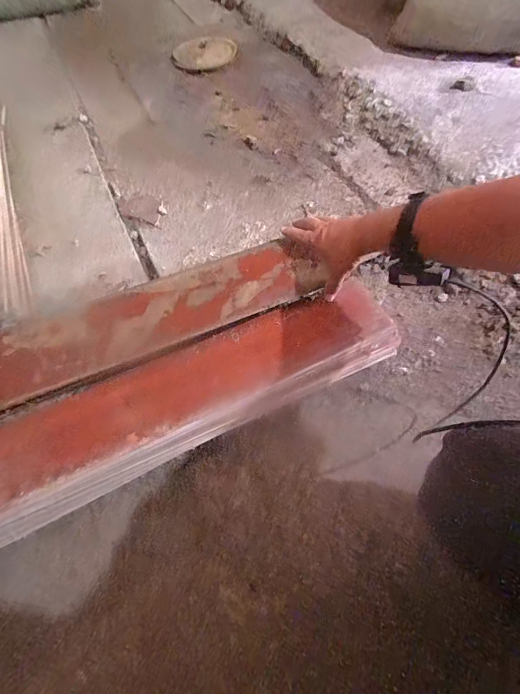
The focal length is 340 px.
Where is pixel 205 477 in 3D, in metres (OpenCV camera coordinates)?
(-0.093, 0.221, 0.569)

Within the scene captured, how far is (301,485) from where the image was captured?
0.572 meters

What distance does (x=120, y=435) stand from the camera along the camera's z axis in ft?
1.551

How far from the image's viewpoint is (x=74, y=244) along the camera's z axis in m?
0.710

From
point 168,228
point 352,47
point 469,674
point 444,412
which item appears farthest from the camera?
point 352,47

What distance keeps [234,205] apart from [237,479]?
1.912ft

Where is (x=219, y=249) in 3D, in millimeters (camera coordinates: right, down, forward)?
(-85, -204, 706)

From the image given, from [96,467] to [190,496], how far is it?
170 mm

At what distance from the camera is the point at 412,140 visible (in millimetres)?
791

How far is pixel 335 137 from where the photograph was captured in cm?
86.6

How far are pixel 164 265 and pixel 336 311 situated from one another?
0.359 metres

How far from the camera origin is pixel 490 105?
31.64 inches

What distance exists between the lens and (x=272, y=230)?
72.2 cm

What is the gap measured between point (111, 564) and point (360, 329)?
0.536 metres

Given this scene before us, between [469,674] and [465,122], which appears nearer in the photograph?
[469,674]

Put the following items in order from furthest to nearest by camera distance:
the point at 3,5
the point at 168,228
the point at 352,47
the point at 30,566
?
the point at 3,5
the point at 352,47
the point at 168,228
the point at 30,566

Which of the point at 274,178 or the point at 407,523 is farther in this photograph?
the point at 274,178

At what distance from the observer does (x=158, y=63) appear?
105.3 cm

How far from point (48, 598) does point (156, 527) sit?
0.561 feet

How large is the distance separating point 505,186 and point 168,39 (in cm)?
133.0

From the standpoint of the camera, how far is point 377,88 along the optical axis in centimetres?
88.0

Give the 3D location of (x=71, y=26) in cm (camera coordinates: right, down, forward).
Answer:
(-74.5, -126.9, 133.5)

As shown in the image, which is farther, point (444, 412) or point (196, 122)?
point (196, 122)
